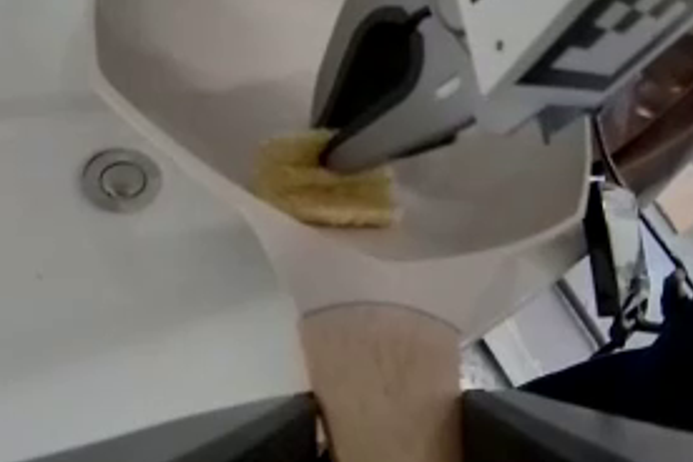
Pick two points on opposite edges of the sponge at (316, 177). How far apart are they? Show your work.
Real size ≈ 8.3 cm
Edge pixels: (264, 146), (391, 222)
Size in the image = √((391 − 264)² + (222 − 146)²) = 148 px
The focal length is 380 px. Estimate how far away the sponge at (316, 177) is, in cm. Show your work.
Distance = focal length × real size ÷ size in the image = 380 × 8.3 ÷ 148 = 21.3 cm
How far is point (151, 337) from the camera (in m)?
0.22
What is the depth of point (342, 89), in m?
0.19
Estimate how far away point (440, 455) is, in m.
0.08
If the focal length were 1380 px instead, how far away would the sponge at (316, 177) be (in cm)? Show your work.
Distance = focal length × real size ÷ size in the image = 1380 × 8.3 ÷ 148 = 77.4 cm
